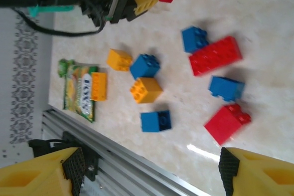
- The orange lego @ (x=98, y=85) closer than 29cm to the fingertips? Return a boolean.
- False
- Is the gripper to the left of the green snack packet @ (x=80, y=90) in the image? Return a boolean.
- False
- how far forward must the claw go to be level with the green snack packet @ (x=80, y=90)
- 36.9cm.
